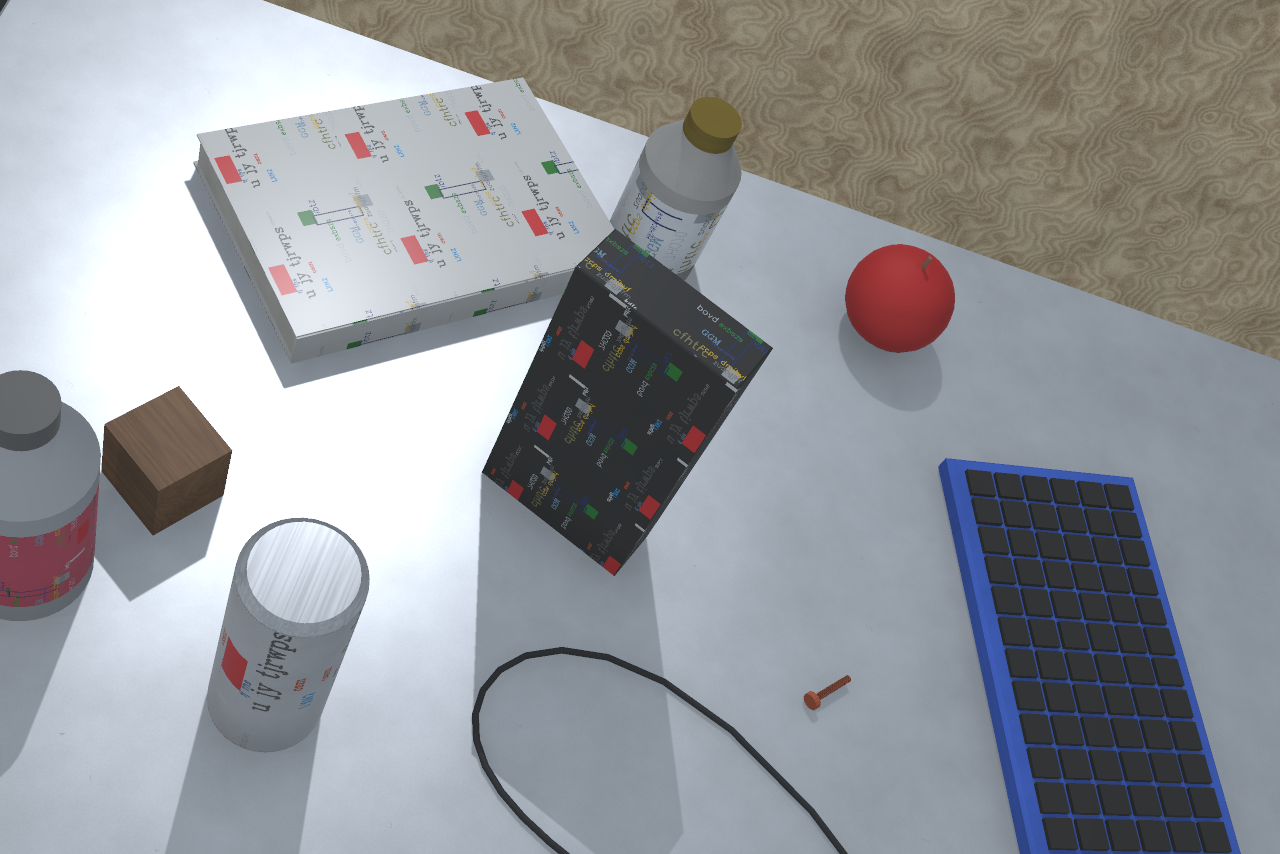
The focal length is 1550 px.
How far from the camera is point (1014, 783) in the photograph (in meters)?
0.816

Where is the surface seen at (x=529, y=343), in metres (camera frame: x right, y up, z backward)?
(-0.063, 0.047, -0.883)

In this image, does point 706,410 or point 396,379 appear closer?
point 706,410

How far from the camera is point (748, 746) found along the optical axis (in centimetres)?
78.7

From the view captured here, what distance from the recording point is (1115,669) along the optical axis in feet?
2.850

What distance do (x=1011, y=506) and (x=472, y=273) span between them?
340 mm

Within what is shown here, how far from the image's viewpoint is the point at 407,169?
35.08 inches

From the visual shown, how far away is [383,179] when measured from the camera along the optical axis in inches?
34.71

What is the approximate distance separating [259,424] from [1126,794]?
19.52 inches

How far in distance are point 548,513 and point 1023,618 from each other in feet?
0.899

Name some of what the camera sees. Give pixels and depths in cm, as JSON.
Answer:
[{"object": "book", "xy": [401, 213], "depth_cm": 87.3}, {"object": "block", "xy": [165, 459], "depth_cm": 72.5}]

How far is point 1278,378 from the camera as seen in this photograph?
1.069m

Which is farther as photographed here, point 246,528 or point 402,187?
point 402,187

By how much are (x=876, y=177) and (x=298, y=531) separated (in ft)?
2.895

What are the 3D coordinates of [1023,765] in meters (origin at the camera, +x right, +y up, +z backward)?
(0.202, -0.178, -0.819)

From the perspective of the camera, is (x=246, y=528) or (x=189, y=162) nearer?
(x=246, y=528)

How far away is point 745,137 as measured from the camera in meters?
1.377

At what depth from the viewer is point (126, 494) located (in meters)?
0.749
